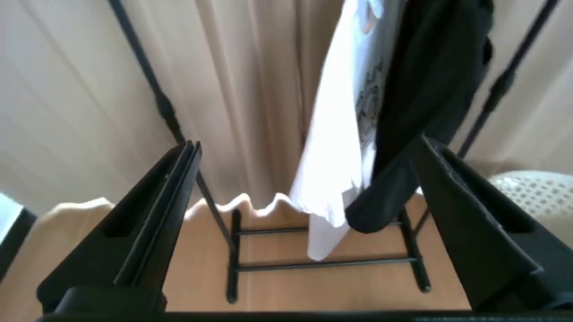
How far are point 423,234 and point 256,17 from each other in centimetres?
118.3

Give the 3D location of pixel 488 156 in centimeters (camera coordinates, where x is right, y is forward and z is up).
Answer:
(82.4, 116.9, 2.4)

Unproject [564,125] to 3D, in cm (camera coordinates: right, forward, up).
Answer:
(100.8, 104.1, 13.1)

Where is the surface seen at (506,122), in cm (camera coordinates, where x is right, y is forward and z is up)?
(78.2, 101.9, 14.1)

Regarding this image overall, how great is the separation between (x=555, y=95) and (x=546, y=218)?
54.2cm

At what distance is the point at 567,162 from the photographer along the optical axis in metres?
1.22

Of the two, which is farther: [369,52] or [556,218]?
[556,218]

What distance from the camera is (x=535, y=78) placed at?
0.87m

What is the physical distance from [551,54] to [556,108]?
0.27 meters

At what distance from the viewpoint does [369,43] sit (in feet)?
1.55

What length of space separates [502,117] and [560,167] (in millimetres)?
526

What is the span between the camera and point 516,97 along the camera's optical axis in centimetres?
93.2

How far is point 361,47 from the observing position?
463mm

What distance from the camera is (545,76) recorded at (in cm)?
86.8

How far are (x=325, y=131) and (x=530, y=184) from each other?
3.556 ft

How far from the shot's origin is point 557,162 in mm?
1215

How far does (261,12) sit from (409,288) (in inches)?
46.87

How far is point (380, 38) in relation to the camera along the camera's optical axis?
486 mm

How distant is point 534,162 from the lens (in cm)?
121.1

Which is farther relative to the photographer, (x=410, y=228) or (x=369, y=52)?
(x=410, y=228)
